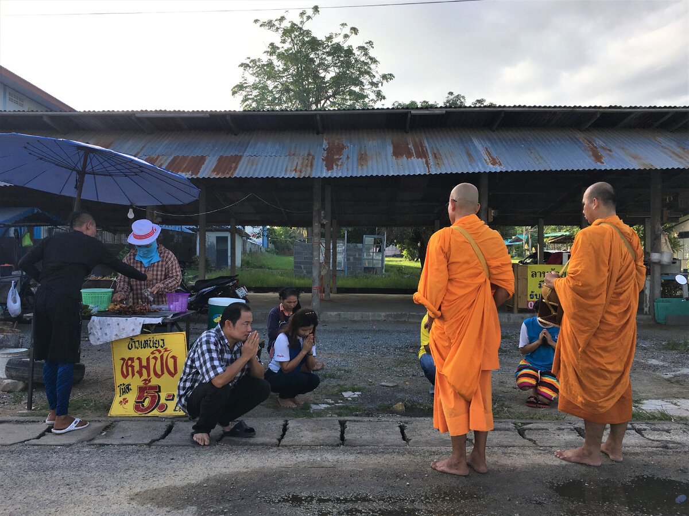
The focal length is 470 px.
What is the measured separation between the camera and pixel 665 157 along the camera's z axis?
8641 millimetres

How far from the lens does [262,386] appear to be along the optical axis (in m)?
3.65

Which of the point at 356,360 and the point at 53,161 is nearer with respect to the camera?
the point at 53,161

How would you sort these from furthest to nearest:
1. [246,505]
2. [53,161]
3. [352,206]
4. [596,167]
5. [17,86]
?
[17,86]
[352,206]
[596,167]
[53,161]
[246,505]

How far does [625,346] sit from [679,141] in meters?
8.49

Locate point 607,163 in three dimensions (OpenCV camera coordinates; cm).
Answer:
(479, -173, 853)

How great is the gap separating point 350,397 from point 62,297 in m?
2.79

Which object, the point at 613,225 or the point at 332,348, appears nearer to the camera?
the point at 613,225

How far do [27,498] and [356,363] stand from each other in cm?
419

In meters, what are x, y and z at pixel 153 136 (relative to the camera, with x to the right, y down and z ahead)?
(-4.14, -2.65, 10.15)

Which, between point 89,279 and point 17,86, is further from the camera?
point 17,86

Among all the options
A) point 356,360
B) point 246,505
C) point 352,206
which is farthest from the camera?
point 352,206

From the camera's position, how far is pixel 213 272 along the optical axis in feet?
73.4

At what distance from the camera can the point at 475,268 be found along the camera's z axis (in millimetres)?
2982

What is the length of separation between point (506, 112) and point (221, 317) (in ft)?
26.3

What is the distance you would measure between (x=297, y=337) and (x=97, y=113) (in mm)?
7935

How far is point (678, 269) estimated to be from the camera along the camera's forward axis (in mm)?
12125

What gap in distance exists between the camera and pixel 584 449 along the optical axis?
315 centimetres

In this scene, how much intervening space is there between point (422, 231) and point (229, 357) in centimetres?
1676

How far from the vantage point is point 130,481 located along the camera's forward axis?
2840 mm

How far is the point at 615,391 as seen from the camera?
3074mm

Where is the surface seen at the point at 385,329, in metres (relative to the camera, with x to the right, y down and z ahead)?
(0.81, 1.41, 9.20)

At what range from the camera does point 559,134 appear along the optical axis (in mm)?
9711
